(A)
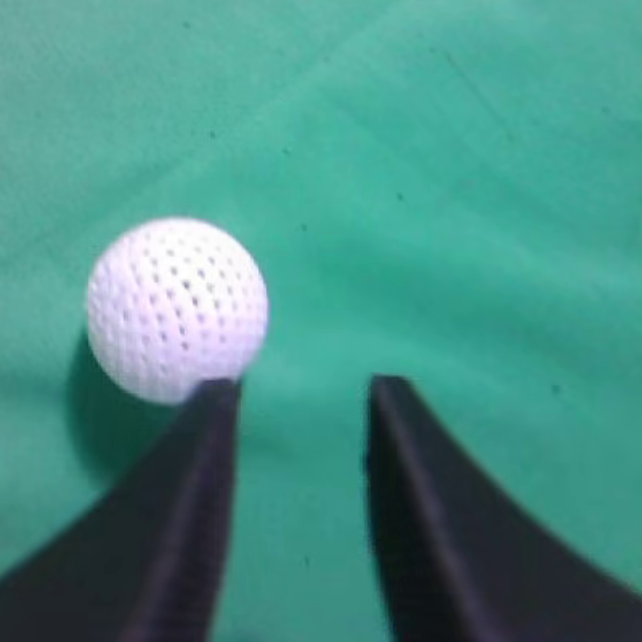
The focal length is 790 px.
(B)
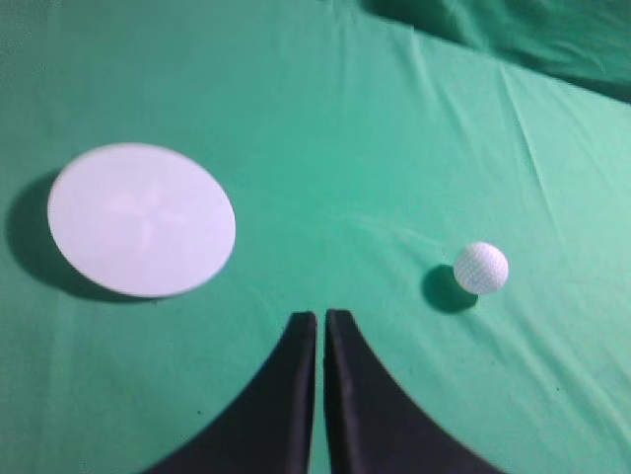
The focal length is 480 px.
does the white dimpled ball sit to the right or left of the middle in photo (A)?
left
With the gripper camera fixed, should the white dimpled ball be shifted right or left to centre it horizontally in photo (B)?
left
